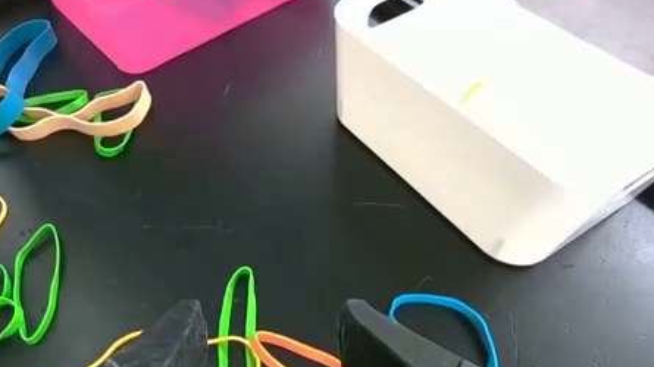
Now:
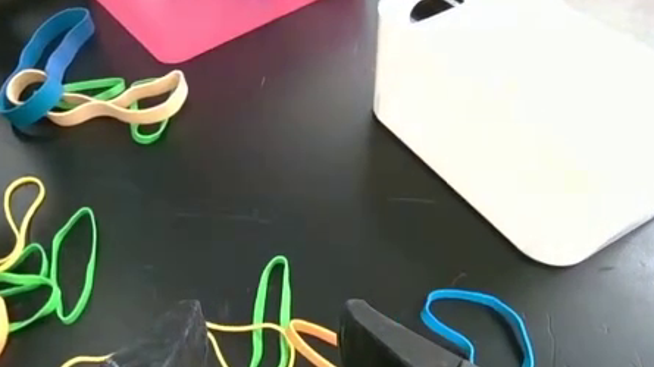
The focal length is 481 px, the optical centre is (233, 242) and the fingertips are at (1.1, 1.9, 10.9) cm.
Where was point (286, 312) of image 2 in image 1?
[252, 323]
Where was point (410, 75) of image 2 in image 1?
[370, 79]
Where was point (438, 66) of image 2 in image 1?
[395, 70]
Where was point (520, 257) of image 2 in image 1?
[484, 258]
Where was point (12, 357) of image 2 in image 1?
out of view
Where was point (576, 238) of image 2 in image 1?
[538, 236]
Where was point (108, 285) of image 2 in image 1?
[72, 302]
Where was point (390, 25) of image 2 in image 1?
[348, 30]
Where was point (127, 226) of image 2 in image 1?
[91, 241]
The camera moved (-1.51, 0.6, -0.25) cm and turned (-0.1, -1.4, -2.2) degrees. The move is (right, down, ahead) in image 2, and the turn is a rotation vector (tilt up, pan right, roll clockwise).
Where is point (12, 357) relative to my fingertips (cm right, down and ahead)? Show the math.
Same point in image 1: out of view, so can't triangulate
Depth by eye: about 27.1 cm
Right of the camera = (x - centre x) * depth / focal length = (12 - 233) * 27.1 / 481 = -12.5 cm
Down from the camera = (y - centre y) * depth / focal length = (357 - 242) * 27.1 / 481 = 6.5 cm
Offset = (right, down, depth) - fingertips = (-12.5, 6.5, 27.1) - (1.1, 1.9, 10.9) = (-13.6, 4.6, 16.2) cm
If I closed now, would that point be between the fingertips? no
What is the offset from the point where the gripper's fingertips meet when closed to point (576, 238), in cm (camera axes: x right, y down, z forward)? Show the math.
Same point in image 1: (538, 236)
Lens distortion: small, but the shift is too small to rely on once the turn is undone
Depth by eye: about 25.3 cm
Right of the camera: about 18.4 cm
Down from the camera: about -0.2 cm
Offset = (right, down, depth) - fingertips = (18.4, -0.2, 25.3) - (1.1, 1.9, 10.9) = (17.3, -2.1, 14.4) cm
If I closed now, would that point be between the fingertips? no
